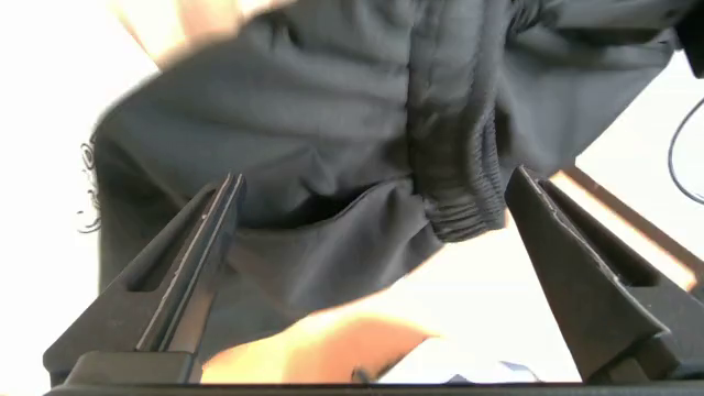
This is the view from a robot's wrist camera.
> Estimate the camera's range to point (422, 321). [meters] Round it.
1.23 meters.
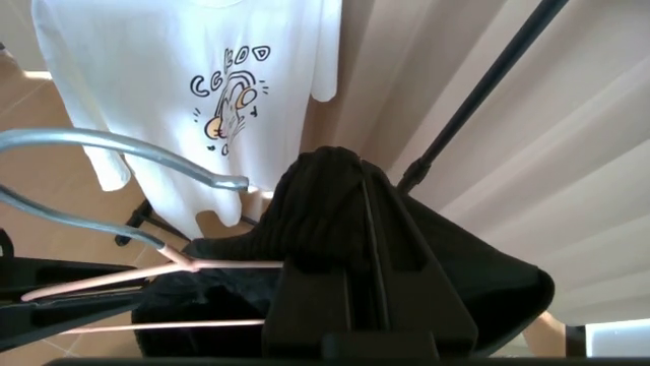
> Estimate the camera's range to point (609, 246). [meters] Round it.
0.93 meters.
